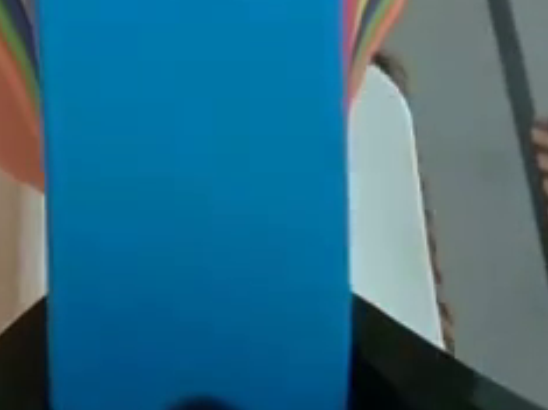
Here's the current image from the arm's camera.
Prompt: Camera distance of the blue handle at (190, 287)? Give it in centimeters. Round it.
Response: 7 cm

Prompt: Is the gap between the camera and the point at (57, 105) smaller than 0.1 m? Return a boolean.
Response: true

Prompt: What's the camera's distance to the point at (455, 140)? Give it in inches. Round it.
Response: 68 in

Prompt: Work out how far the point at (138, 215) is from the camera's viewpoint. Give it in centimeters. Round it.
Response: 7 cm

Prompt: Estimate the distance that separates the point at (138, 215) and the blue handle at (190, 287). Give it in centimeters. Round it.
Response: 1 cm

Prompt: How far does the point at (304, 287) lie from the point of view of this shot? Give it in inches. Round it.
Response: 3 in

